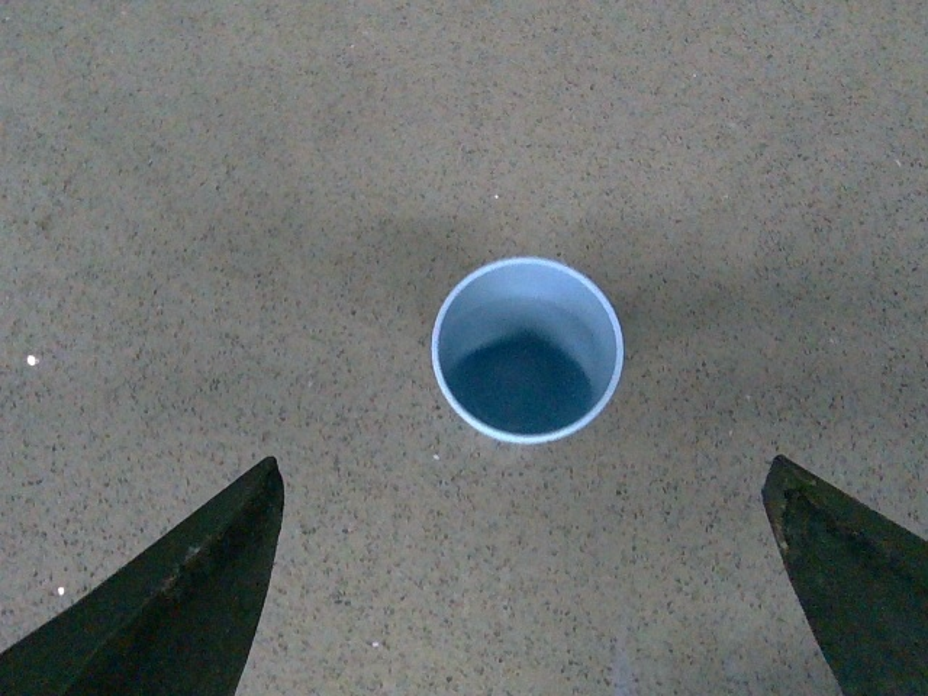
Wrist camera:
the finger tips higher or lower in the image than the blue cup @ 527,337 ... lower
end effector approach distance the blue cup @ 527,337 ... 8.1 inches
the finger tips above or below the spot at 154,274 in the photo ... below
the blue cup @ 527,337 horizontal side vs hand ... right
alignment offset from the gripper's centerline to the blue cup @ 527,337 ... 1.1 inches to the right; 3.2 inches down
